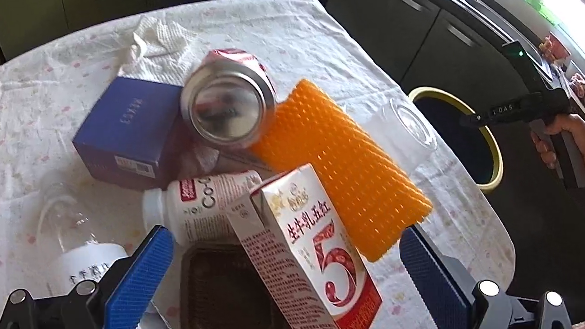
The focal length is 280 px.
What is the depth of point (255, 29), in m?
0.39
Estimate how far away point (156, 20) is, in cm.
32.3
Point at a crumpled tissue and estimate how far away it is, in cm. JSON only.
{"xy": [158, 45], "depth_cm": 31.9}
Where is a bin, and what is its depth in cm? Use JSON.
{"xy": [490, 144], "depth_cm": 44.0}
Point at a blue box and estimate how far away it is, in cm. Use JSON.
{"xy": [129, 130], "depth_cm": 18.5}
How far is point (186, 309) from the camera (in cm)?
15.0
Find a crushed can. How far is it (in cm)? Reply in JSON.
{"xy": [228, 101], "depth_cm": 17.4}
